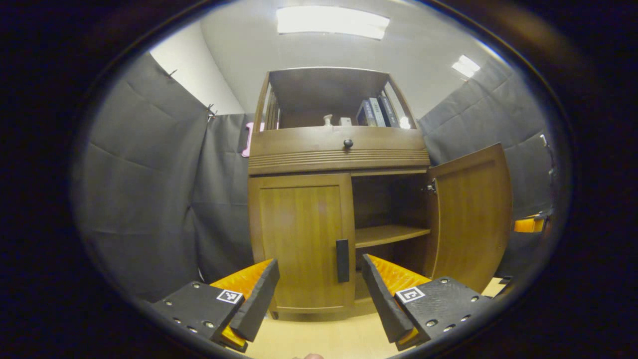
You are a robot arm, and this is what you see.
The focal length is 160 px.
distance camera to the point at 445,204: 36 cm
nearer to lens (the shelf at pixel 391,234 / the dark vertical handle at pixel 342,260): the dark vertical handle
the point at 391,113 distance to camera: 61 cm
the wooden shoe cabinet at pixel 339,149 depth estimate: 43 cm
